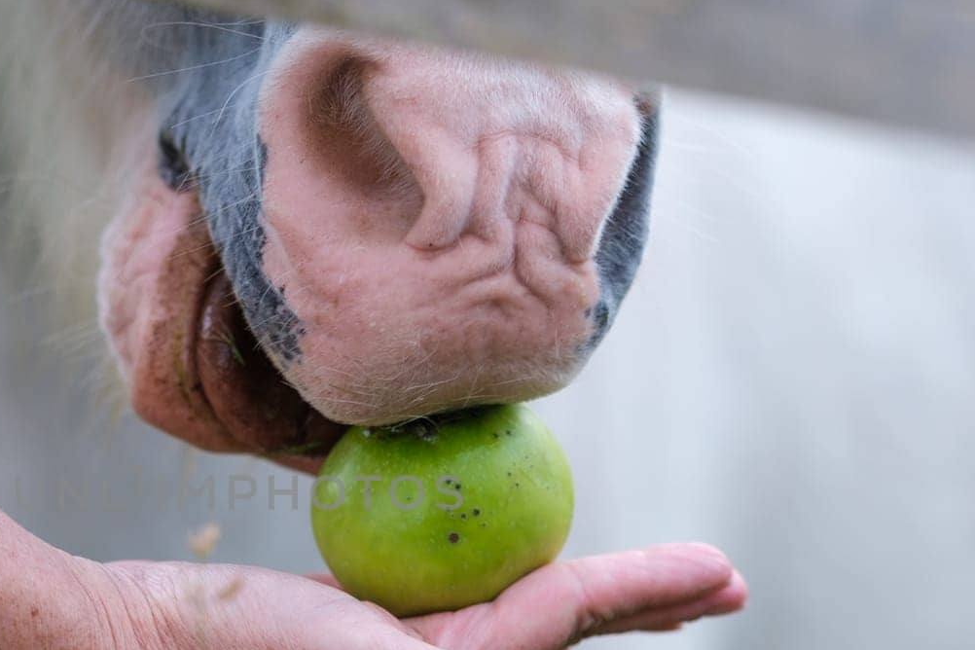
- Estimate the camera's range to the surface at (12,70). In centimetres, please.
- 85.5 cm
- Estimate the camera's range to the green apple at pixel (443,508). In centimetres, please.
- 65.0 cm
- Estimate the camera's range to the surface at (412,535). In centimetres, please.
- 65.1 cm
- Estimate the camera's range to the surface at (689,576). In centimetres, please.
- 67.4 cm
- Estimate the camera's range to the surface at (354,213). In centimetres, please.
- 62.3 cm
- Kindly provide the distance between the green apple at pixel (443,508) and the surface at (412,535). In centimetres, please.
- 1.1 cm
